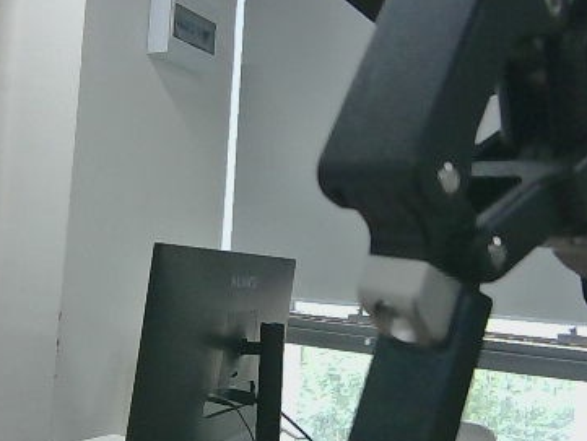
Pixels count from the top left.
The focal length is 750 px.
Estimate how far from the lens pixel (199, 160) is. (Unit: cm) Somewhere near 292.9 cm.
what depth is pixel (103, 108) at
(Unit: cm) The camera is 246.7 cm from pixel (103, 108).
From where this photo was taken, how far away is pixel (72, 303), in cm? Somewhere near 236.9 cm.
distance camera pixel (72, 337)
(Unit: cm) I'd estimate 237.2 cm.
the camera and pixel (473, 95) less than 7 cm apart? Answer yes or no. No.
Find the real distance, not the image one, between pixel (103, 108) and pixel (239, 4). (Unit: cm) roughly 94.9 cm
